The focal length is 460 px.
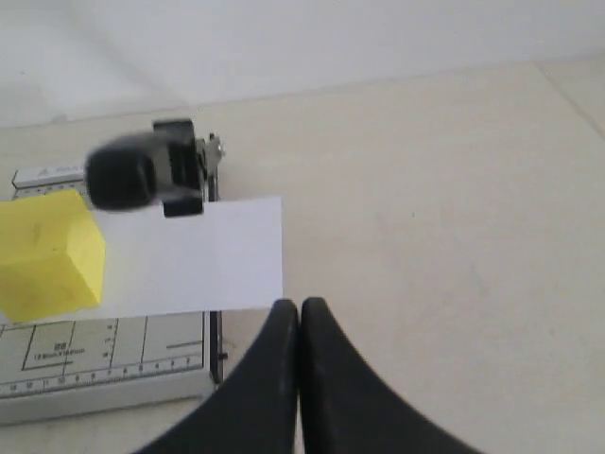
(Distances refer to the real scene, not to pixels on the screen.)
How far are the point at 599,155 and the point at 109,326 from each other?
472 millimetres

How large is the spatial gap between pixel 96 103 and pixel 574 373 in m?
0.548

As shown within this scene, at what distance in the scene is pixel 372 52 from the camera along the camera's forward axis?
1.811 feet

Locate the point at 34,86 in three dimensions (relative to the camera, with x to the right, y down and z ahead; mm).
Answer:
(-305, -140, 538)

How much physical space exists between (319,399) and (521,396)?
0.971 ft

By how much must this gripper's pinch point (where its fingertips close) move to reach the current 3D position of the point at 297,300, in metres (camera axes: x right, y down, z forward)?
(-0.003, 0.042, 0.255)

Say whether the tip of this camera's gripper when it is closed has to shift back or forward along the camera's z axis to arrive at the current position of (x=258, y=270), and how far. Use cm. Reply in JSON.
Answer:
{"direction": "forward", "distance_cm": 23.0}

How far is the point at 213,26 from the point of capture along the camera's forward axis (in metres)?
0.508

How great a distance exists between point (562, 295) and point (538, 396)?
0.291ft

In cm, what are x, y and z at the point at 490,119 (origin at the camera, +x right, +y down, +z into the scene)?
(20.9, -9.9, 51.9)

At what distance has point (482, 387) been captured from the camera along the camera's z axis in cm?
32.0

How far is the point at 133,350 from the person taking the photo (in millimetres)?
312

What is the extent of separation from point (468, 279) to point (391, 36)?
0.304 metres

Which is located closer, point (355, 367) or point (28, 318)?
point (355, 367)

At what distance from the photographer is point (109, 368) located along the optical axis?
304 mm

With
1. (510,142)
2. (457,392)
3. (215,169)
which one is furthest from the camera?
(510,142)

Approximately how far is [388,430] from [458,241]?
364 millimetres

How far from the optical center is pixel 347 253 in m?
0.404

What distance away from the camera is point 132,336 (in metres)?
0.319

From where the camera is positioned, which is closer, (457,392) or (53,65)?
(457,392)

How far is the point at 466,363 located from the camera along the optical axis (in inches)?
13.06

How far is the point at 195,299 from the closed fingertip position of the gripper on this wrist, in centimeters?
23.2

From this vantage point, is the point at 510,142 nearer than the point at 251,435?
No

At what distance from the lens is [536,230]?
0.408 metres

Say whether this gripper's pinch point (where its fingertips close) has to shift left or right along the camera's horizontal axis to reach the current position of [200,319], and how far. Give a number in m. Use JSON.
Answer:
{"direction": "left", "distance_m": 0.069}

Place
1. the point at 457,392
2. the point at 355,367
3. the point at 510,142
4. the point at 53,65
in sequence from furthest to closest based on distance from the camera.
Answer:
the point at 53,65 → the point at 510,142 → the point at 457,392 → the point at 355,367

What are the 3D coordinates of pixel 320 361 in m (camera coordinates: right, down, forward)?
(0.004, 0.028, 0.085)
